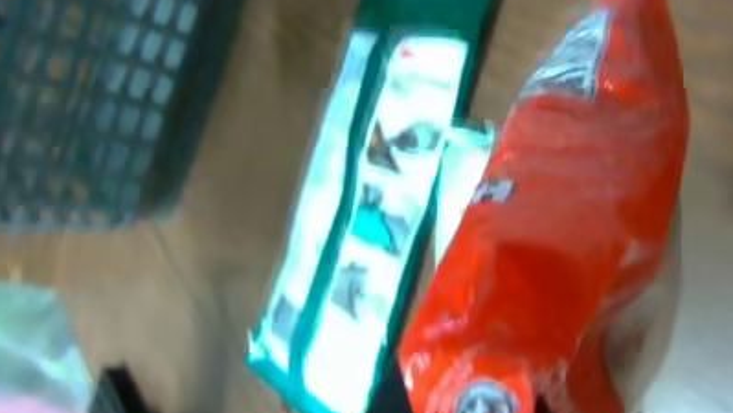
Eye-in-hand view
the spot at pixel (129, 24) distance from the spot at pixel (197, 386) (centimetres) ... 32.4
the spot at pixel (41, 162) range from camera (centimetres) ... 54.7
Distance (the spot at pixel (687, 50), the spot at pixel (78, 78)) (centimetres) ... 48.5
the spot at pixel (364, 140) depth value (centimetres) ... 39.3
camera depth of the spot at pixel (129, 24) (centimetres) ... 54.6
